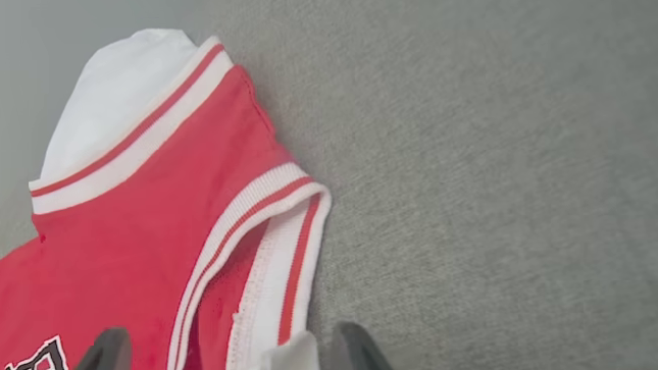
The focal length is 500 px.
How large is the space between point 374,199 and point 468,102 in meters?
0.041

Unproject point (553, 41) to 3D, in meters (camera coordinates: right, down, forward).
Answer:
(0.064, -0.041, 0.167)

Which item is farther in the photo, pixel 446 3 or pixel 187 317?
pixel 446 3

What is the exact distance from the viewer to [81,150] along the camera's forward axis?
0.242m

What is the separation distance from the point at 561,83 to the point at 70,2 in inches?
20.38

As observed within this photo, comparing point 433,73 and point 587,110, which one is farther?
point 433,73

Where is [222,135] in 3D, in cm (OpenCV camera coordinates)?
(-4.2, -2.0, 19.9)

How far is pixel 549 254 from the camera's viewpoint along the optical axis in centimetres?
13.7

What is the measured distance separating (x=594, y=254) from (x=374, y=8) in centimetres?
13.3

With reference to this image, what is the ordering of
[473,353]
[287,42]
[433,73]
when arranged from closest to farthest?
[473,353] < [433,73] < [287,42]

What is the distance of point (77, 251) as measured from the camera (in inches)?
9.15

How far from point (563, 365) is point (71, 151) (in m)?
0.231

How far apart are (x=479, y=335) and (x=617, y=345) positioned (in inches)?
1.14

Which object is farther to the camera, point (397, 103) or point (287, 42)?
point (287, 42)

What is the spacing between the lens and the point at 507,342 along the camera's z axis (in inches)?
5.15

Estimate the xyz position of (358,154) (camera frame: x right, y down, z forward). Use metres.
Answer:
(0.010, -0.010, 0.187)

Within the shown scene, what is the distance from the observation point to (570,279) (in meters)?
0.131

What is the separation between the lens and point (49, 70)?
57.5cm

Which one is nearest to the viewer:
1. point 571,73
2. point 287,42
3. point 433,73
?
point 571,73

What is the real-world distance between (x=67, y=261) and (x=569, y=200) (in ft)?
0.713

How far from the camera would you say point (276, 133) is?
217 mm

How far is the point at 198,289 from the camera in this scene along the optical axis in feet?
0.552

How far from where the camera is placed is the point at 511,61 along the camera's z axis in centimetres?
17.2
